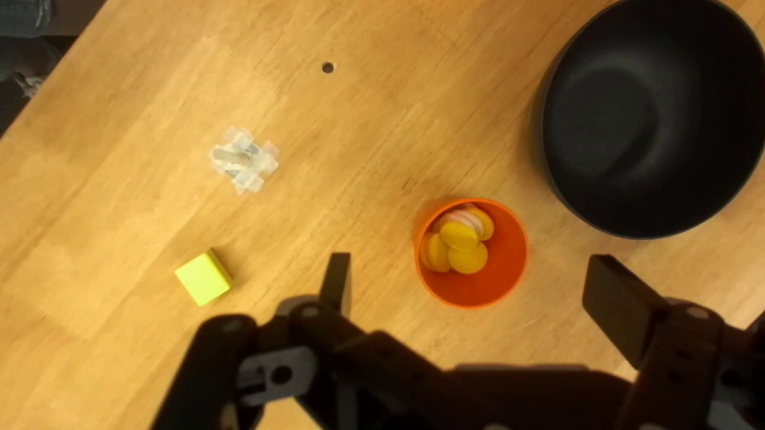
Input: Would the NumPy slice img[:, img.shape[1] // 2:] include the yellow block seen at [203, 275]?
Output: no
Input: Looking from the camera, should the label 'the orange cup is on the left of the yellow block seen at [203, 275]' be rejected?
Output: yes
